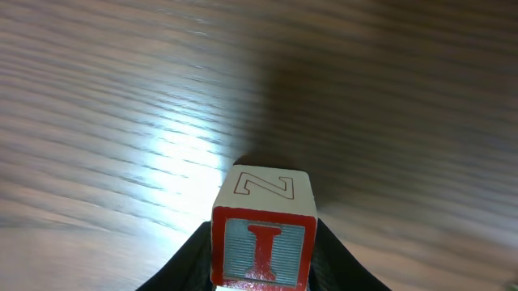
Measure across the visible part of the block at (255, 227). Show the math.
Physical span ~ 2.9 cm
Endpoints: (211, 224), (315, 233)
Apparent span = sqrt((315 - 211)**2 + (233 - 224)**2) = 104 px
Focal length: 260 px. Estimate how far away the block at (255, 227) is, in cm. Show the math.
Distance = focal length * physical span / apparent span = 260 * 2.9 / 104 = 7.2 cm
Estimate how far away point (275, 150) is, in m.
0.101
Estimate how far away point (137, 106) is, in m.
0.099
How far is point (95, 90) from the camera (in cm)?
9.8
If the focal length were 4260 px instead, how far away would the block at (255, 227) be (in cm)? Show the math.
Distance = focal length * physical span / apparent span = 4260 * 2.9 / 104 = 118.8 cm
